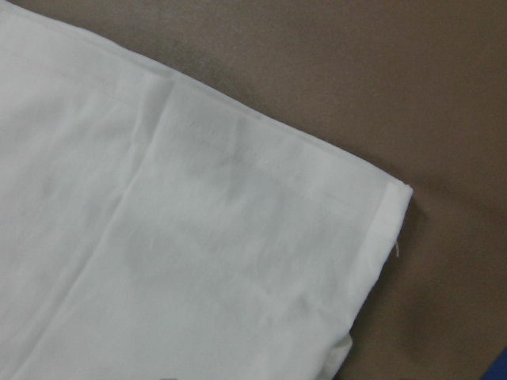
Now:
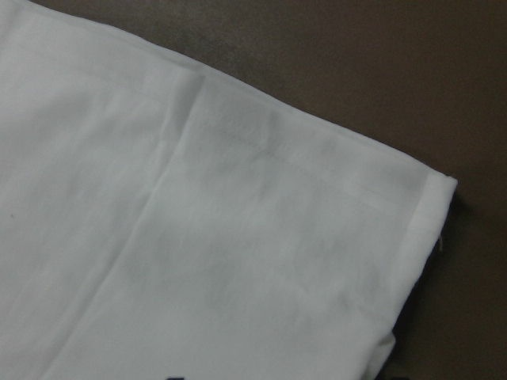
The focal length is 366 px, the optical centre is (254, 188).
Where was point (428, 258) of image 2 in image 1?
[384, 263]
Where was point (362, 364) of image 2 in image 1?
[319, 365]
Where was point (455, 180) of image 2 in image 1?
[411, 189]
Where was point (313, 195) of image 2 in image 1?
[277, 200]
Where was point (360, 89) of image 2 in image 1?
[325, 97]
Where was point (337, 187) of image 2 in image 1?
[300, 193]
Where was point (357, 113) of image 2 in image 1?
[322, 121]
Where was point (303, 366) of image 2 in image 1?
[263, 365]
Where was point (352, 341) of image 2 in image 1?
[310, 342]
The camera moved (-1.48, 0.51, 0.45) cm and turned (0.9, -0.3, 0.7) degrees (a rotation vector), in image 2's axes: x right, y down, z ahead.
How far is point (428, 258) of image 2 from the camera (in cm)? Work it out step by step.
Match in image 1: (384, 263)
Lens distortion: small
Without the rotation = (384, 263) rotated by (-0.9, 0.3, -0.7) degrees = (388, 268)
Parallax in x = 388 - 428 = -40 px
Pixels from centre = 388 - 254 = 134 px
Depth = (focal length * move right - pixels from centre * move ahead) / parallax = (366 * (-1.48) - 134 * 0.45) / (-40) = (-541.68 - 60.3) / (-40) = -601.98 / (-40) = 15.0 cm
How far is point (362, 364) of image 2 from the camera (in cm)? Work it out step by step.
Match in image 1: (319, 365)
Lens distortion: small
Without the rotation = (319, 365) rotated by (-0.9, 0.3, -0.7) degrees = (324, 371)
Parallax in x = 324 - 362 = -38 px
Pixels from centre = 324 - 254 = 70 px
Depth = (focal length * move right - pixels from centre * move ahead) / parallax = (366 * (-1.48) - 70 * 0.45) / (-38) = (-541.68 - 31.5) / (-38) = -573.18 / (-38) = 15.1 cm
